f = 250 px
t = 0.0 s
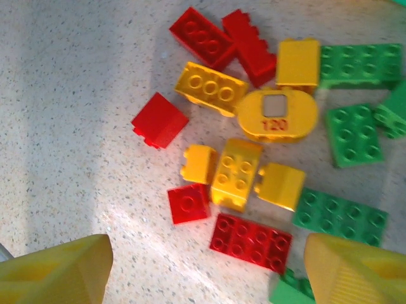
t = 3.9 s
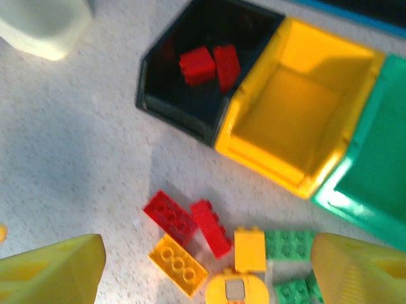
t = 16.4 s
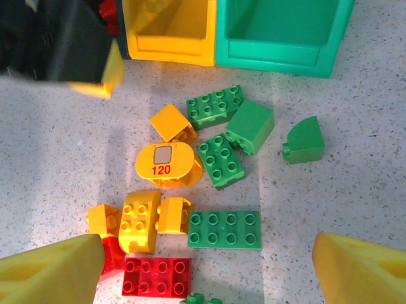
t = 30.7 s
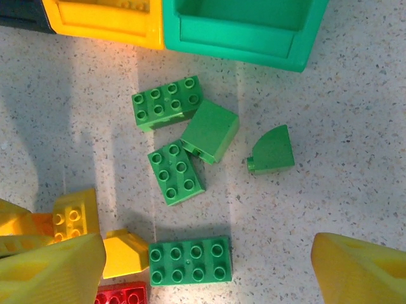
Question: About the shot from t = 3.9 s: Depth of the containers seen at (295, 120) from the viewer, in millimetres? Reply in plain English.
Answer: 334 millimeters.

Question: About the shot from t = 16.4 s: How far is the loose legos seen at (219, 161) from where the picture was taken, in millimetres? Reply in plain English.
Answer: Roughly 242 millimeters.

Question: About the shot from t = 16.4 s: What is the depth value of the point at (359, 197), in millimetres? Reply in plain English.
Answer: Approximately 213 millimeters.

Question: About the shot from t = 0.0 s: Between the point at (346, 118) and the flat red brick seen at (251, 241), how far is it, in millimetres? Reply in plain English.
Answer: The distance is about 124 millimeters.

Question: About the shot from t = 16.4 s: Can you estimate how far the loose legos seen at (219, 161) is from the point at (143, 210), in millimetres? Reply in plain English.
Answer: Straight line: 88 millimeters.

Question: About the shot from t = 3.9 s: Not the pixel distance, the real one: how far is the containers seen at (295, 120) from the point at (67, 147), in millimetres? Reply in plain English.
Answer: Close to 316 millimeters.

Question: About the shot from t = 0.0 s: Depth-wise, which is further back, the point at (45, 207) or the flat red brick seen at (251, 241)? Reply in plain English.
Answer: The point at (45, 207) sits farther back.

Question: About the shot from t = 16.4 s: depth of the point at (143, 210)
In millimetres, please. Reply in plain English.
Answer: The point at (143, 210) sits about 243 millimeters away.

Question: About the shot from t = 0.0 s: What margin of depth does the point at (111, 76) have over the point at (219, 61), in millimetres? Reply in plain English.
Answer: That's about 52 millimeters.

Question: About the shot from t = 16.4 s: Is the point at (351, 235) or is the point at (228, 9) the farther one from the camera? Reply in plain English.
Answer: That would be the point at (228, 9).

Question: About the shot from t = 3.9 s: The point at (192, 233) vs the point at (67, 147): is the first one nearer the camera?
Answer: yes

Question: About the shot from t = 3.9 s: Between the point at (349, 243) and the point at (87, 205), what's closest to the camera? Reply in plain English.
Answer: The point at (349, 243) is closer.

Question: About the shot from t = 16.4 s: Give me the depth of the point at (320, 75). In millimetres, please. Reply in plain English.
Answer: It's about 240 millimeters away.

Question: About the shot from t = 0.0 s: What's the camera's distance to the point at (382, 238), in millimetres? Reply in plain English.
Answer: Depth: 182 millimeters.

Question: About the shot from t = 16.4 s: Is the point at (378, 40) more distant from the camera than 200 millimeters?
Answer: yes

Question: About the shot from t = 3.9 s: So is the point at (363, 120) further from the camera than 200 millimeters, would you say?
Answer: yes

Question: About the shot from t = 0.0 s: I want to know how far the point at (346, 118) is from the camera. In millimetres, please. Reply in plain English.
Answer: 195 millimeters or so.

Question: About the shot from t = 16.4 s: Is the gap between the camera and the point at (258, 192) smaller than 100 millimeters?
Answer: no

